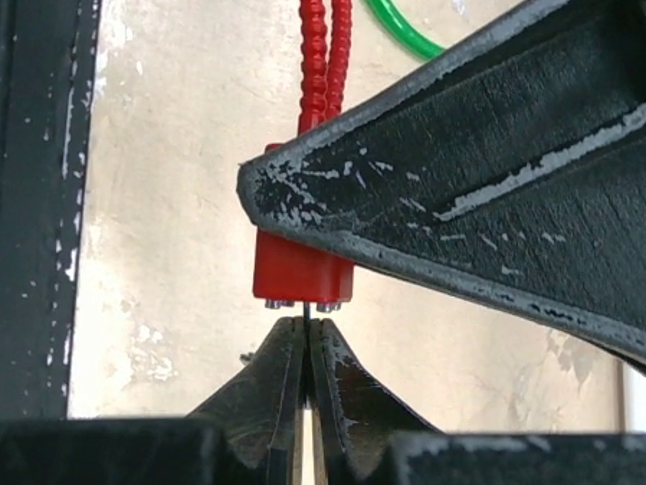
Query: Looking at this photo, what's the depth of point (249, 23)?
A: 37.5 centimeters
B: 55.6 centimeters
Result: A
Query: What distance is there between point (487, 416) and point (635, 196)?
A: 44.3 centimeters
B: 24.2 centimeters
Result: A
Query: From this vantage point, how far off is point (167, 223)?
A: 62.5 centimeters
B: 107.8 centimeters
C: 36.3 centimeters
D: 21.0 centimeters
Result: C
